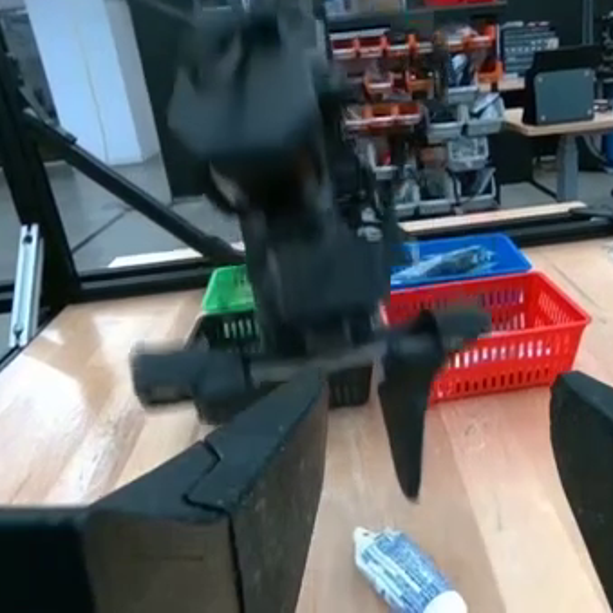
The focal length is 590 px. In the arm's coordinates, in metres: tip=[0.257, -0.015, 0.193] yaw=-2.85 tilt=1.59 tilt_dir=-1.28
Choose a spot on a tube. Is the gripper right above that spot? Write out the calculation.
Tube: at (404, 574)
Going straight down, the gripper lands: below the picture
Error right in the picture ≈ -0.019 m
Error up in the picture ≈ 0.127 m
Picture right, in the arm's axes = (cos(yaw), sin(yaw)) = (cos(-2.85), sin(-2.85)) = (-0.958, -0.287)
Picture up, in the arm's axes = (-sin(yaw), cos(yaw)) = (0.287, -0.958)
Move = error right · picture right + error up · picture up = -0.019 · (-0.958, -0.287) + 0.127 · (0.287, -0.958) = (0.055, -0.116) m
Goal = tip + move = (0.257, -0.015) + (0.055, -0.116) = (0.312, -0.131) m
Length of the move = √(0.055² + (-0.116)²) = 0.128 m
Lined up (within 0.02 m)? 0.128 ≥ 0.02, so no
